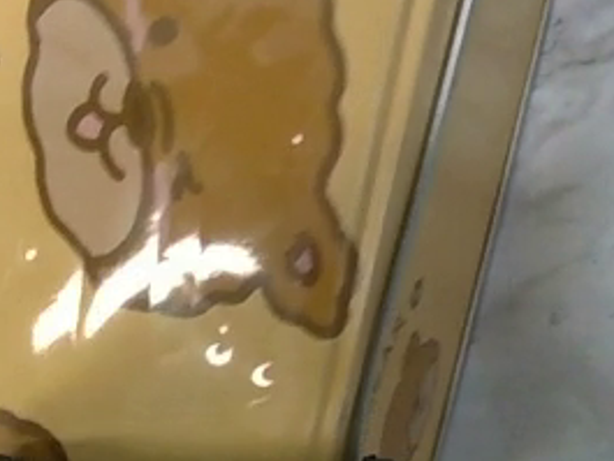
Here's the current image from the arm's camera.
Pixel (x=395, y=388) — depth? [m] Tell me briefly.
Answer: From where the picture was taken, pixel (x=395, y=388) is about 0.138m away.
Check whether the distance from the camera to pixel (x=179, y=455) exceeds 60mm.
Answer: yes
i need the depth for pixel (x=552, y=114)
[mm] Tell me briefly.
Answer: Pixel (x=552, y=114) sits 175mm from the camera.
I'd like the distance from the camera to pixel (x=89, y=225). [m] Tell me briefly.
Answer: From the lens, pixel (x=89, y=225) is about 0.137m away.
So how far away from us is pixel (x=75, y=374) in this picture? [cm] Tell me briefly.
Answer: Measured from the camera, pixel (x=75, y=374) is 13.8cm away.
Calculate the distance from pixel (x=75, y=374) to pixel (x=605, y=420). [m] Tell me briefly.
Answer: The direct distance between pixel (x=75, y=374) and pixel (x=605, y=420) works out to 0.090m.
